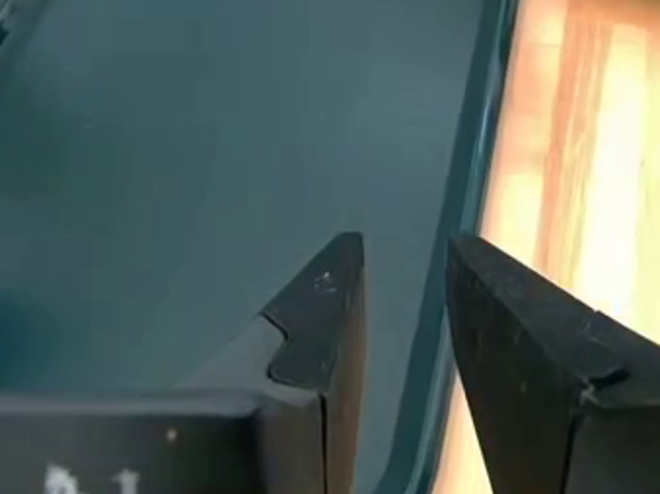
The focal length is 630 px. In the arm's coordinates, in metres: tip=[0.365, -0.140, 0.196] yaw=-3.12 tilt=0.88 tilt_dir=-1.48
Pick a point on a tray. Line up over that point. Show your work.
Tray: at (209, 100)
Where the gripper would land: (408, 424)
Offset right in the image ~ -0.112 m
Offset up in the image ~ 0.187 m
Image right, in the arm's axes = (cos(yaw), sin(yaw)) = (cos(-3.12), sin(-3.12)) = (-1.000, -0.022)
Image up, in the arm's axes = (-sin(yaw), cos(yaw)) = (0.022, -1.000)
Move = offset right * image right + offset up * image up = -0.112 * (-1.000, -0.022) + 0.187 * (0.022, -1.000) = (0.116, -0.185) m
New position = tip + move = (0.365, -0.140) + (0.116, -0.185) = (0.481, -0.325) m
Distance to move = sqrt(0.116**2 + (-0.185)**2) = 0.218 m
Lined up before moving (within 0.02 m)? 0.218 >= 0.02, so no
